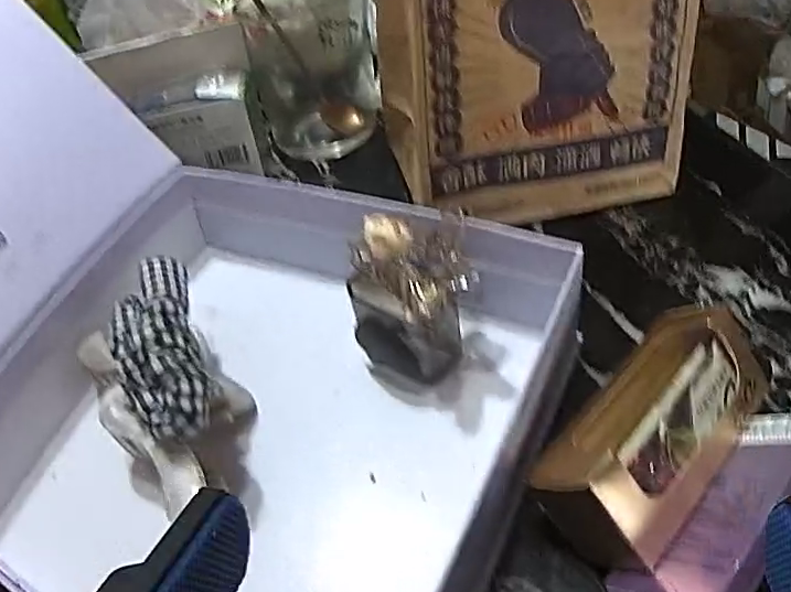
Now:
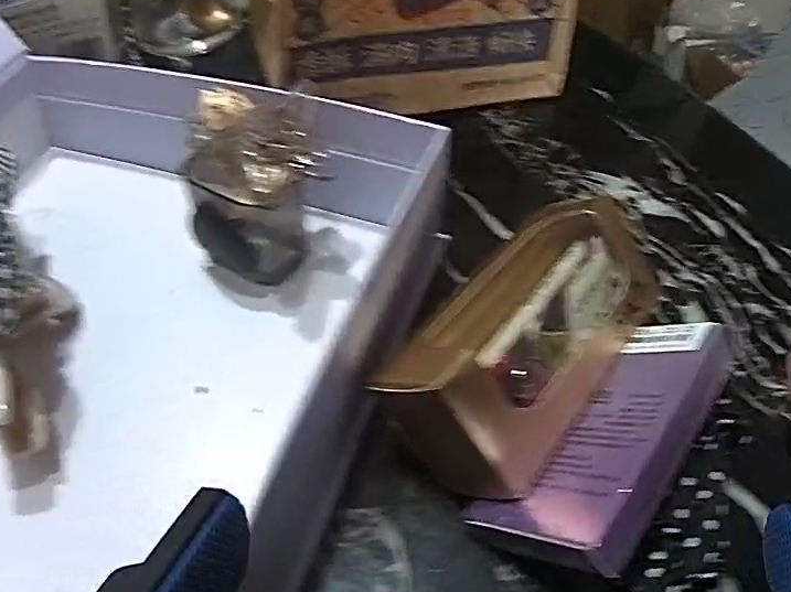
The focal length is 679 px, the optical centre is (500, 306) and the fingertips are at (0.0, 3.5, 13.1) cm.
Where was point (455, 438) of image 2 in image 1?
[597, 520]
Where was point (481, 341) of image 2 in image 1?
[620, 440]
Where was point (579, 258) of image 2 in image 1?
[700, 363]
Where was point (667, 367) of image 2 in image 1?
[775, 457]
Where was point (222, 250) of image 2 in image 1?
[384, 354]
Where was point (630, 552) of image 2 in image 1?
out of view
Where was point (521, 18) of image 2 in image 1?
[638, 127]
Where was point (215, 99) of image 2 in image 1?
[377, 229]
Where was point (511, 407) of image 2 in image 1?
[644, 495]
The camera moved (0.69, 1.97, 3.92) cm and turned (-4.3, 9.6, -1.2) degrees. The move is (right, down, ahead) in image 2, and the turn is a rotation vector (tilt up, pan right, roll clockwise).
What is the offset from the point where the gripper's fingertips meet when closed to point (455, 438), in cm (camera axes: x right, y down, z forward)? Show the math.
In image 1: (597, 520)
Lens distortion: too large to triangulate
Depth by eye ≈ 18.5 cm
Right of the camera = (x − centre x) × depth / focal length = (455 − 500) × 18.5 / 679 = -1.2 cm
Down from the camera = (y − centre y) × depth / focal length = (438 − 306) × 18.5 / 679 = 3.6 cm
Offset = (right, down, depth) − fingertips = (-1.2, 3.6, 18.5) − (0.0, 3.5, 13.1) = (-1.2, 0.1, 5.4) cm
Is that point where the fingertips would close? no
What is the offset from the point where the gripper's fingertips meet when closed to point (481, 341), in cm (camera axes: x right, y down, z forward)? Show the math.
In image 1: (620, 440)
Lens distortion: too large to triangulate
Depth by eye ≈ 19.1 cm
Right of the camera = (x − centre x) × depth / focal length = (481 − 500) × 19.1 / 679 = -0.5 cm
Down from the camera = (y − centre y) × depth / focal length = (341 − 306) × 19.1 / 679 = 1.0 cm
Offset = (right, down, depth) − fingertips = (-0.5, 1.0, 19.1) − (0.0, 3.5, 13.1) = (-0.5, -2.5, 6.0) cm
Is that point where the fingertips would close? no
